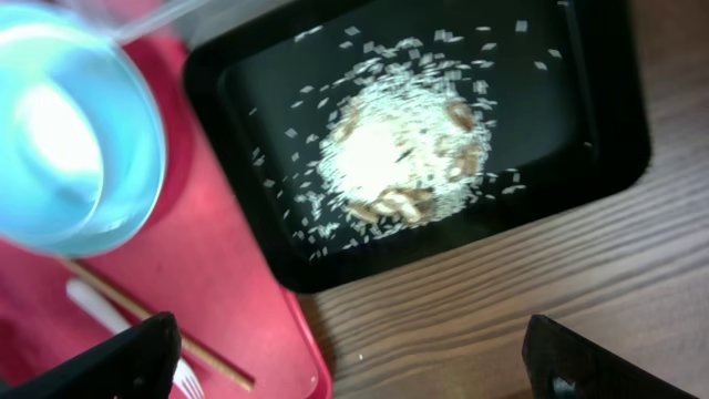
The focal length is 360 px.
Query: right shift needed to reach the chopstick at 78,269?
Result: nope
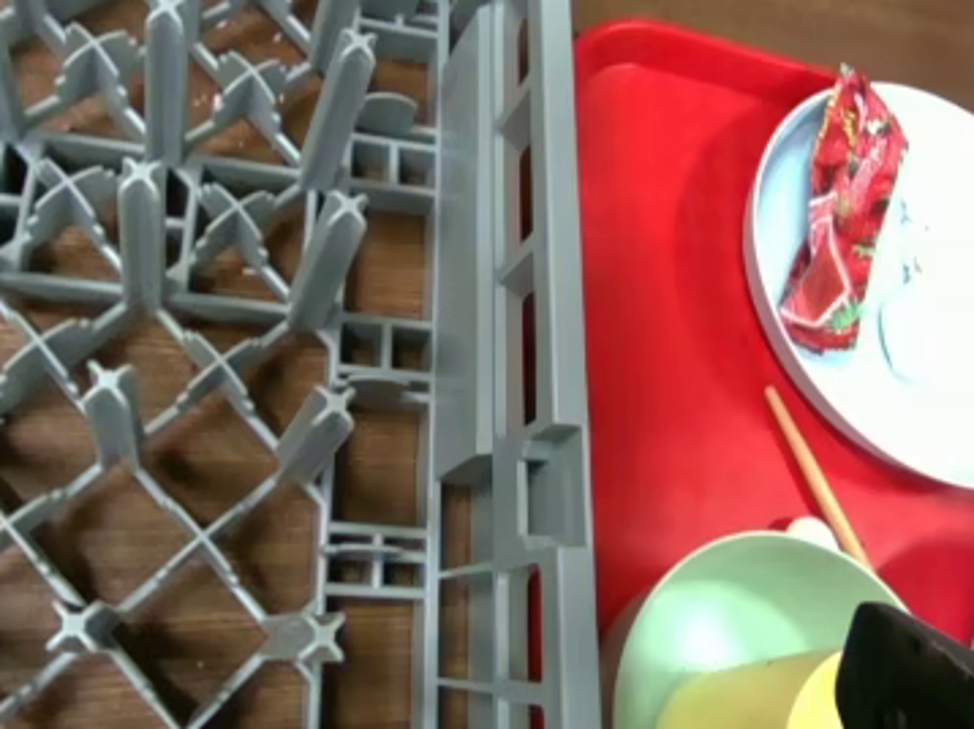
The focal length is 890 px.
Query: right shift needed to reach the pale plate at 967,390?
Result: yep
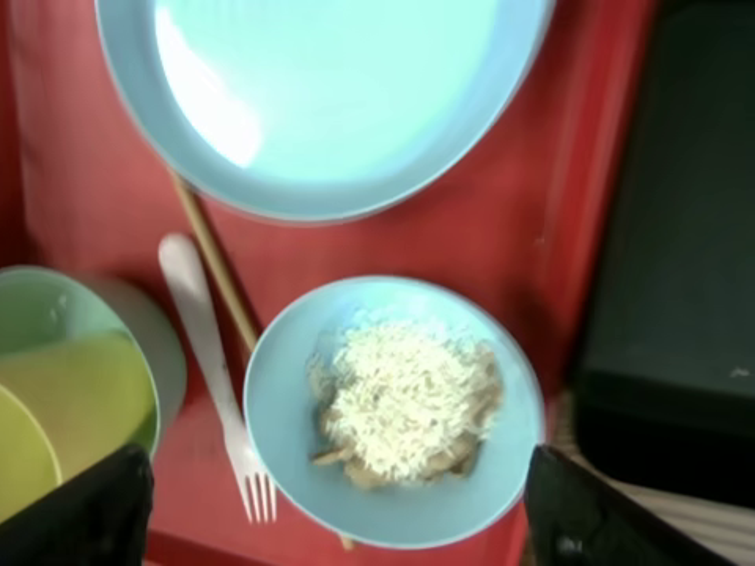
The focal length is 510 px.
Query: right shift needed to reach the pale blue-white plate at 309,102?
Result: nope
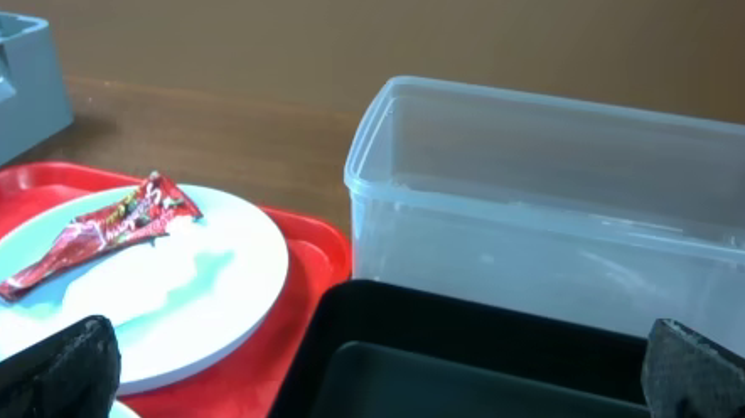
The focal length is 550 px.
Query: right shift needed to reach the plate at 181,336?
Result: nope
